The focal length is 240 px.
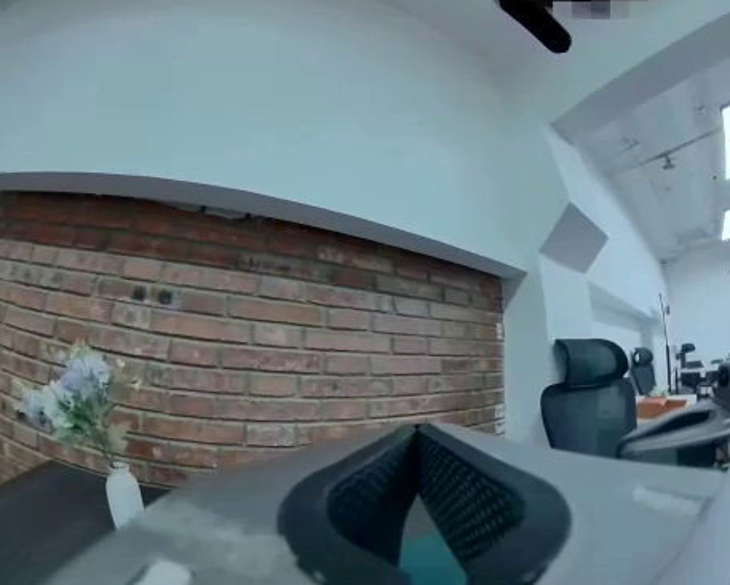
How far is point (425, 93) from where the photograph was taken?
772mm

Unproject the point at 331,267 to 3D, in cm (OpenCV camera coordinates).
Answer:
(-9.1, -6.6, 65.3)

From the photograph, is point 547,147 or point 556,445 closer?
point 556,445

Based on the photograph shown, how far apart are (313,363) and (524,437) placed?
0.733 m

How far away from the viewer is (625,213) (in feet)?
4.631

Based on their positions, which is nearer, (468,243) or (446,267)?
(468,243)

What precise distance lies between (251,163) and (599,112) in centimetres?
136.9

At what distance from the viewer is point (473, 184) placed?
0.732 metres

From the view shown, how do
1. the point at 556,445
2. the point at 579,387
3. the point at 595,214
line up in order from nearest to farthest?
1. the point at 556,445
2. the point at 579,387
3. the point at 595,214

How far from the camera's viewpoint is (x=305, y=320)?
60.1 centimetres

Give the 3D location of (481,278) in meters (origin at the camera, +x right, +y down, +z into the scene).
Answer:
(0.434, -0.053, 0.832)

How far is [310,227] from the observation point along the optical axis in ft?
2.157

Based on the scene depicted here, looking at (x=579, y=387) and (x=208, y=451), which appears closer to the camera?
(x=208, y=451)

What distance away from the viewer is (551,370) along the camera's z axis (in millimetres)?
600

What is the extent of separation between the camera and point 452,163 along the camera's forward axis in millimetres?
719

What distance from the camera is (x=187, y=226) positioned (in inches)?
21.65

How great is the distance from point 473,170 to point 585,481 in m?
0.926

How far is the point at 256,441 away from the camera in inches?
19.46

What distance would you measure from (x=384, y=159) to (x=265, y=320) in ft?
1.714

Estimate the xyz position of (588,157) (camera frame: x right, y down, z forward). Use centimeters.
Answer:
(165.1, -107.2, 122.2)

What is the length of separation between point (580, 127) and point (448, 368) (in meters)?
1.247

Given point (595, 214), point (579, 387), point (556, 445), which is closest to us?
point (556, 445)

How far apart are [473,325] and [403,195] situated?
48.9 centimetres
